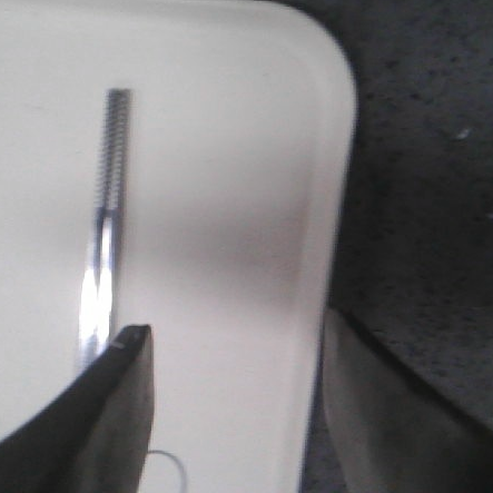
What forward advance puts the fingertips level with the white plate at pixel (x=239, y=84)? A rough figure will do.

9 cm

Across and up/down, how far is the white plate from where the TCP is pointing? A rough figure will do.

left: 0 cm, then up: 5 cm

